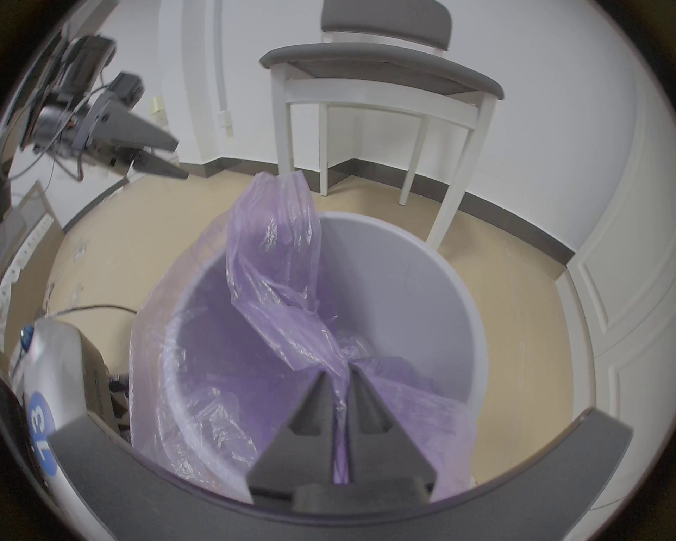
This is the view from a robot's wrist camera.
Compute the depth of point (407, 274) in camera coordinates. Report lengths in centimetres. Approx. 18.1 centimetres
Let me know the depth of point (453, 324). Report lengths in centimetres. Approx. 13.2 centimetres
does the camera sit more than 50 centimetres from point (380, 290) No
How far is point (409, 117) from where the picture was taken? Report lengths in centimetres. Approx. 59.0 centimetres
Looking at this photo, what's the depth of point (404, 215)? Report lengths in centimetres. Approx. 64.9 centimetres
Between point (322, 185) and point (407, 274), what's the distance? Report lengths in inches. Approx. 24.7 inches
